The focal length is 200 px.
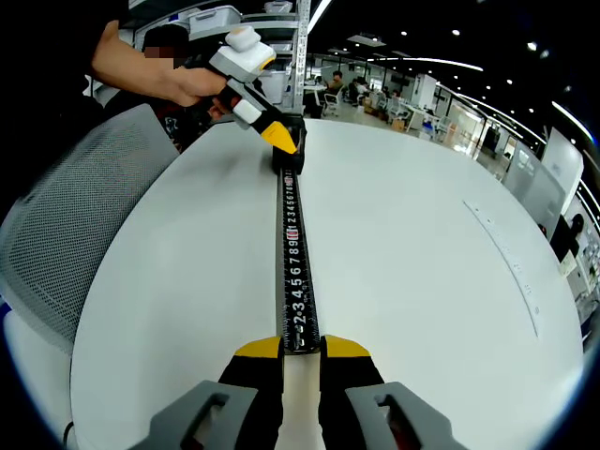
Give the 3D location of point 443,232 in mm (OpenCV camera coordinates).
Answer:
(182, -7, 210)

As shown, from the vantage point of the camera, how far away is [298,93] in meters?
0.920

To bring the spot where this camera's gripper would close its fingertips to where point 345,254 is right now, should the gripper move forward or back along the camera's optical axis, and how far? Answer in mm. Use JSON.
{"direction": "forward", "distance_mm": 55}

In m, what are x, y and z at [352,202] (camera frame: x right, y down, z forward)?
(0.061, -0.045, 0.236)

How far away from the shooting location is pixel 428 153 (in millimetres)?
436

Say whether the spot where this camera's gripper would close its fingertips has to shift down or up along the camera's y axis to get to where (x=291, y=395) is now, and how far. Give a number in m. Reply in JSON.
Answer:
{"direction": "down", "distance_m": 0.039}

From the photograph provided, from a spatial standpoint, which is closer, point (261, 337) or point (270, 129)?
point (261, 337)

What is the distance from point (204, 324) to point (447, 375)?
0.200 m

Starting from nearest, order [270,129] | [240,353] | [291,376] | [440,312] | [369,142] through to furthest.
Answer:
1. [240,353]
2. [291,376]
3. [440,312]
4. [270,129]
5. [369,142]

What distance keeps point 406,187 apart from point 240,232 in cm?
25.0

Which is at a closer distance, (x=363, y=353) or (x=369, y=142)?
(x=363, y=353)

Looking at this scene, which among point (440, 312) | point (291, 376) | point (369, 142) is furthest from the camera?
point (369, 142)

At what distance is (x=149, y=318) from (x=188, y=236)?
9.5 cm

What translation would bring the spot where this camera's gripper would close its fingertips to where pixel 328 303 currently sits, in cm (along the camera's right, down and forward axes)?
(1.6, -1.1, 2.2)

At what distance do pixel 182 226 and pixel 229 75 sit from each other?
0.644 feet

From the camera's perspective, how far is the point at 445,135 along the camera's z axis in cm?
346.8

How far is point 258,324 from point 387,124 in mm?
4949

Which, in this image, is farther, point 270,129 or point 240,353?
point 270,129

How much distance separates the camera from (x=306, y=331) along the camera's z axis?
113 mm

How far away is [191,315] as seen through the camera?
0.130 metres

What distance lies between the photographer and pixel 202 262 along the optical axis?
0.540 feet

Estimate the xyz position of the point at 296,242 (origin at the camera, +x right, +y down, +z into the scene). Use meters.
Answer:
(-0.006, 0.004, 0.177)

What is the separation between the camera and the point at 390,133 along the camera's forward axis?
1.774 feet

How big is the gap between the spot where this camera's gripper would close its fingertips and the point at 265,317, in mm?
34

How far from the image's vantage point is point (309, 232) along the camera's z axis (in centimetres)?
19.8

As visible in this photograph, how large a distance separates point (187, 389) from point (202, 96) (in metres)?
0.313

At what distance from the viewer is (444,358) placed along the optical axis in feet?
0.363
